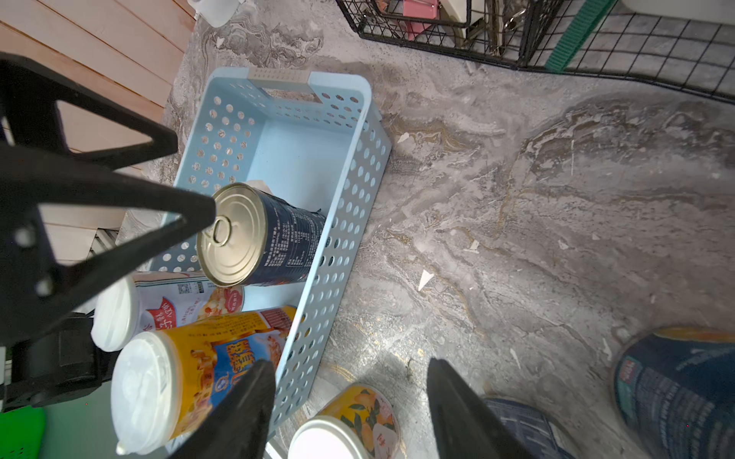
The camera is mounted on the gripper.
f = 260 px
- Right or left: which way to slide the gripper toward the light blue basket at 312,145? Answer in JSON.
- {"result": "left"}
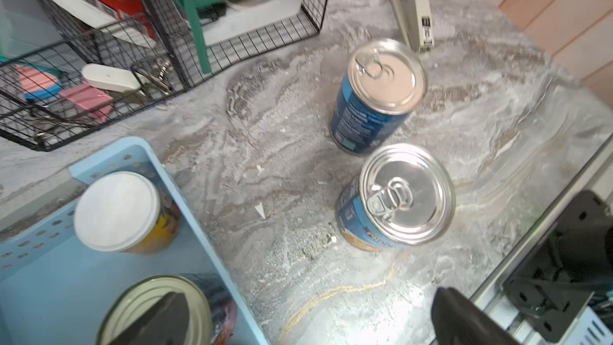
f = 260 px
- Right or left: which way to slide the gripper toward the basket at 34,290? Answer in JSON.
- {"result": "left"}
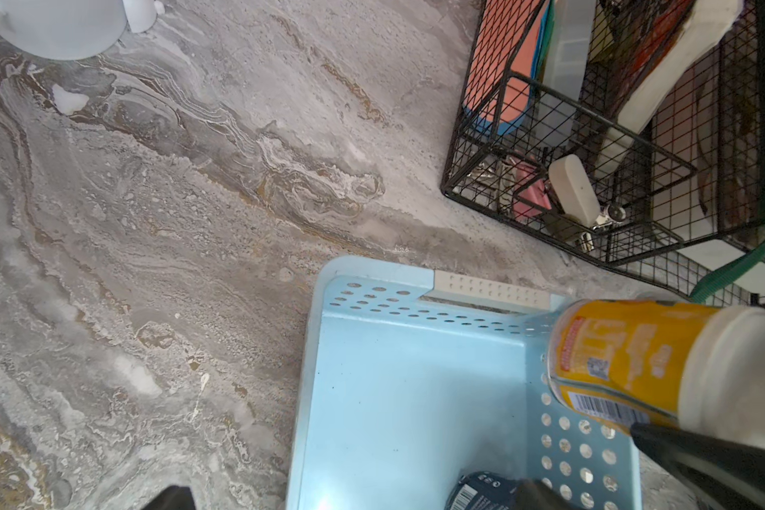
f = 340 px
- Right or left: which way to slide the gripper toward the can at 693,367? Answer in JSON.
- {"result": "right"}
